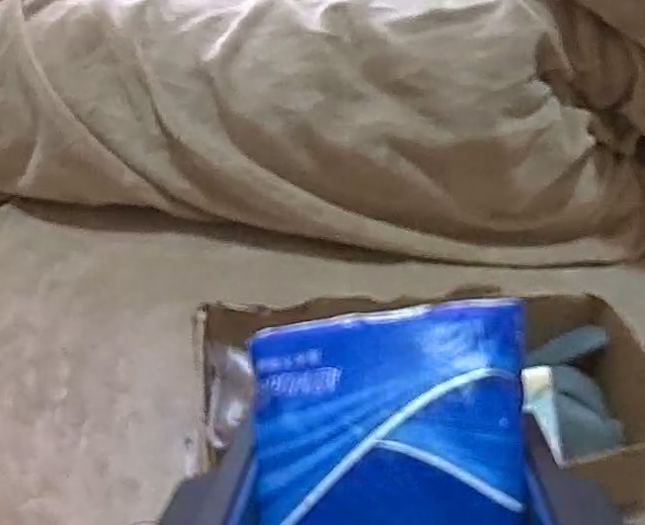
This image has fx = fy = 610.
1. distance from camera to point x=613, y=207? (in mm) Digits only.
518
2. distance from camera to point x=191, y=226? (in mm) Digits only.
502
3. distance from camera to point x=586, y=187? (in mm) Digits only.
497
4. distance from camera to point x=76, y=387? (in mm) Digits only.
355
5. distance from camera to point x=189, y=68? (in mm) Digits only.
456
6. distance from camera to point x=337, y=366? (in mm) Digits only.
105
